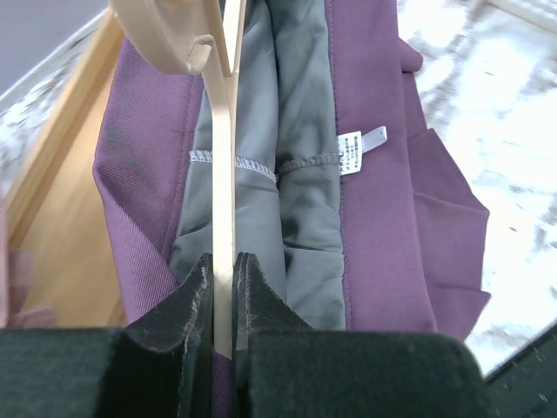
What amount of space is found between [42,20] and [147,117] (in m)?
0.564

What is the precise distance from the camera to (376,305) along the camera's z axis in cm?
19.5

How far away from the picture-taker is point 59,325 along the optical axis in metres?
0.467

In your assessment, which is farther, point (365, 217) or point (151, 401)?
point (365, 217)

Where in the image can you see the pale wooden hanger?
[222,200]

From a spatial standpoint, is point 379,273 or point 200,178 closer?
point 200,178

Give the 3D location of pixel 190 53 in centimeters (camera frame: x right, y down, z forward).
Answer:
(-2.2, -3.9, 9.3)

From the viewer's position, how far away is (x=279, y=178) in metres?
0.226

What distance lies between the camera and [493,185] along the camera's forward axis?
0.449 m

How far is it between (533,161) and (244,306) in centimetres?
47.4

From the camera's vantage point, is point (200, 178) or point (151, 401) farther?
point (200, 178)

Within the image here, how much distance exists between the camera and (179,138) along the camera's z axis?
0.574ft

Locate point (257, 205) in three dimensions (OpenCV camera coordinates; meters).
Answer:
(-0.011, -0.002, 0.191)

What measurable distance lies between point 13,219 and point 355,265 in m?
0.495

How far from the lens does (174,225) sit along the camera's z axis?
0.163 metres

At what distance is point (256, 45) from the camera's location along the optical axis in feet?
0.746

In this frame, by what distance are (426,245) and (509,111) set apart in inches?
8.02

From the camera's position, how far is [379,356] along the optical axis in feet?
0.109
